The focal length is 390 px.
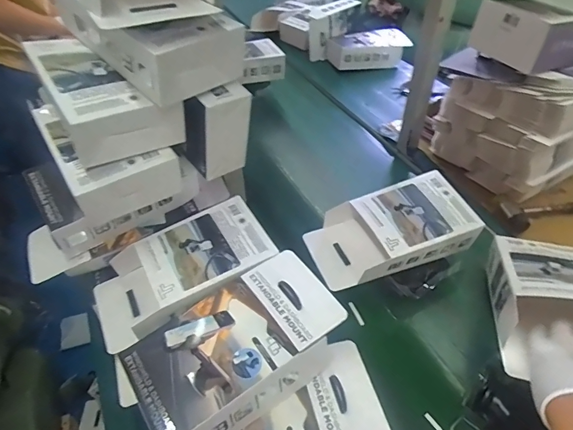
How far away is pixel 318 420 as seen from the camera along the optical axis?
47.3cm

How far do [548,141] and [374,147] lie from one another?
527 millimetres

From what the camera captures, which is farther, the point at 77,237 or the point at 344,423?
the point at 77,237

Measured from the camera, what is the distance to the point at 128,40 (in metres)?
0.422

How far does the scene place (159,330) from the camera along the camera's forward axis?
0.483 m

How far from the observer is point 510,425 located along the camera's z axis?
50.5 cm

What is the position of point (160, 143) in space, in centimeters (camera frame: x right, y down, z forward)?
(-16.6, -9.4, 51.4)

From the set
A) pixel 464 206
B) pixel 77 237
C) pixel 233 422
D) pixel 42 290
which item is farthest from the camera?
pixel 42 290

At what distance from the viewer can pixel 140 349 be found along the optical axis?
47.0 cm

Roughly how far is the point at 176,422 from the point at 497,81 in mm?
778

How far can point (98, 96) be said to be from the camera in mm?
460

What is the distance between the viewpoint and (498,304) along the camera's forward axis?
594 millimetres

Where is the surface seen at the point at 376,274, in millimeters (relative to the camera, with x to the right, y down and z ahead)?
(139, 92, 605)

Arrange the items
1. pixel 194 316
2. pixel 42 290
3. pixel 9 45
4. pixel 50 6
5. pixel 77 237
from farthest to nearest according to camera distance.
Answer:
pixel 50 6 → pixel 42 290 → pixel 9 45 → pixel 77 237 → pixel 194 316

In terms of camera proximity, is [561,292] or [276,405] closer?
[276,405]

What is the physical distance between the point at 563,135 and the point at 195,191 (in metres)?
0.661

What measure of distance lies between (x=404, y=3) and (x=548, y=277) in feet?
7.107

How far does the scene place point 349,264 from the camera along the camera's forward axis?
651mm

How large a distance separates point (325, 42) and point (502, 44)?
0.736 meters

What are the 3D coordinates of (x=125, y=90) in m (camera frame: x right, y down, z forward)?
(-0.196, -0.152, 0.476)

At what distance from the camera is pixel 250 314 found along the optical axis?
0.490 metres

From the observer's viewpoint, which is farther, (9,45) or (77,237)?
(9,45)

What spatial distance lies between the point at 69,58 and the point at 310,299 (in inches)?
17.32
